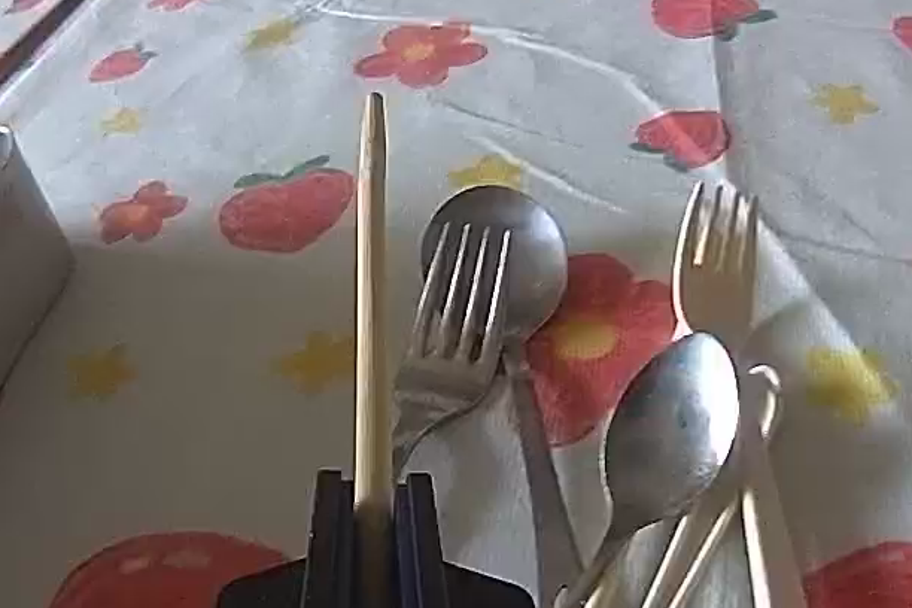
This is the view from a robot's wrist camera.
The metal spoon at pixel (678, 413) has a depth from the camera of 0.20 metres.
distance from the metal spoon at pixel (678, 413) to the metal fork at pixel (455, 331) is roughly 0.08 metres
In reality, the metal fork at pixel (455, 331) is 0.03 metres wide.
